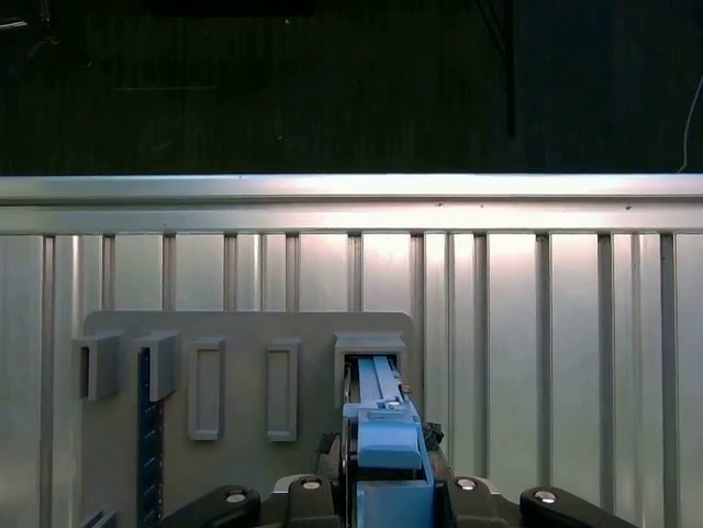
Figure out whether the spot at pixel <93, 482> or the spot at pixel <533, 493> is nearer the camera.
spot at pixel <533, 493>

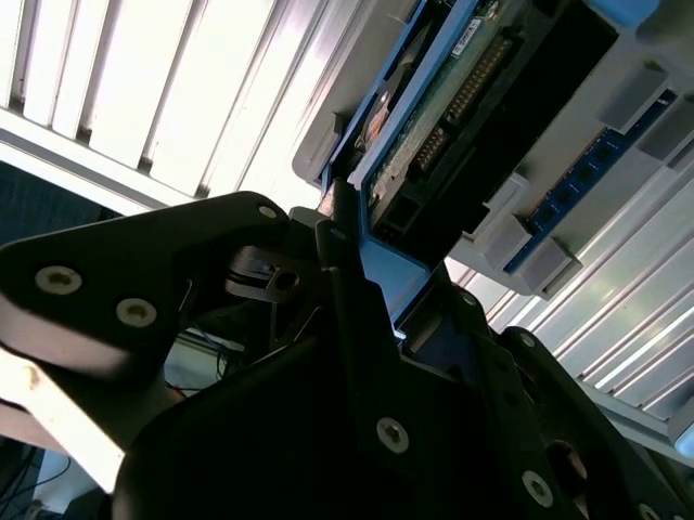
Figure out whether the spot at pixel <536, 22> or the spot at pixel <150, 488> is nearer the camera.
spot at pixel <150, 488>

